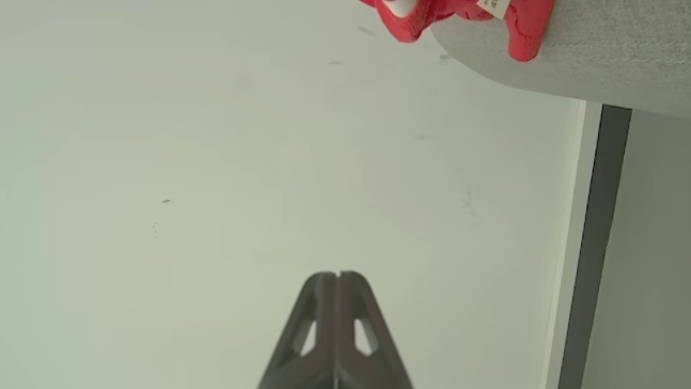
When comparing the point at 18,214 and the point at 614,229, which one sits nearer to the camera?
the point at 18,214

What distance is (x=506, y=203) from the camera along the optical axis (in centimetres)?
68.5

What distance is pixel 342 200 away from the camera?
66.5 centimetres

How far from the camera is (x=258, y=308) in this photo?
0.696 m

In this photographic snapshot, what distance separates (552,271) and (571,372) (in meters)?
0.186

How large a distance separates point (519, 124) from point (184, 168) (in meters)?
0.413

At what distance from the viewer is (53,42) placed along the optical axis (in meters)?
0.581

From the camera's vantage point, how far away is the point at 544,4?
24.6 centimetres

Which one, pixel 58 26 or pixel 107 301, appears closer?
pixel 58 26

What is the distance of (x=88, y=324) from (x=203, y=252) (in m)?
0.188

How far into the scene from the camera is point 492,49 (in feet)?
1.187

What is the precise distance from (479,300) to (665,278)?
23.7 cm

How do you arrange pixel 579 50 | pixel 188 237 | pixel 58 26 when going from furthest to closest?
pixel 188 237
pixel 58 26
pixel 579 50

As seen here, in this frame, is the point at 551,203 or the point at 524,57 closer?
the point at 524,57

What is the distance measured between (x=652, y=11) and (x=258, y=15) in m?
0.468

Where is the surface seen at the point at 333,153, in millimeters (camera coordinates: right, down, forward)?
(-14, -49, 646)

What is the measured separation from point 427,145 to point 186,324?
398 mm

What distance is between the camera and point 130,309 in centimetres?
67.7

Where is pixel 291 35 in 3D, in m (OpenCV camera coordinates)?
(-0.060, -0.173, 0.605)

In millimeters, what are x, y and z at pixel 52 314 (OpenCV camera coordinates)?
(-384, 156, 666)

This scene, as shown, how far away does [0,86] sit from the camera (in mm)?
586

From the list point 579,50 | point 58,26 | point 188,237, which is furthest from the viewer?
point 188,237

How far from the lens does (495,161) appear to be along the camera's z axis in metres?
0.668
